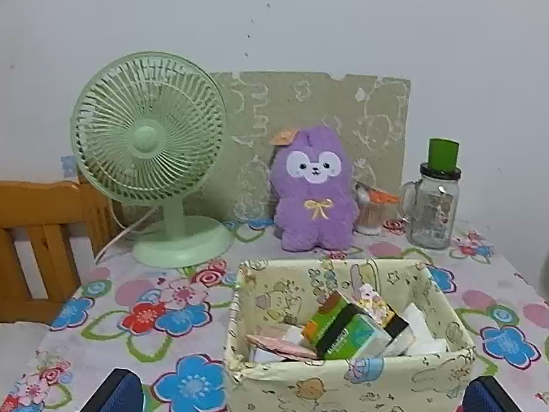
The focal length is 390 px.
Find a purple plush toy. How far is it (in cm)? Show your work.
Pixel: (312, 173)
Edges: (276, 192), (351, 185)
Size in pixels = √((351 − 276)² + (192 − 185)²) = 75 px
Physical size ≈ 12.5 cm
Distance = focal length × physical size / size in pixels = 390 × 12.5 / 75 = 65.0 cm
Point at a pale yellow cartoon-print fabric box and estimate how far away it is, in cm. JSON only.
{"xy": [333, 397], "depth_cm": 27.9}
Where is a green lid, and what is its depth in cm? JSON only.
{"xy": [441, 151], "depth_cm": 58.2}
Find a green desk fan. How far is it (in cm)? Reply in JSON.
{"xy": [148, 119], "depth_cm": 43.2}
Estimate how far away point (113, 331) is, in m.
0.436
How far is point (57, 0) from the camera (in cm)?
49.9
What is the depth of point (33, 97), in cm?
58.2
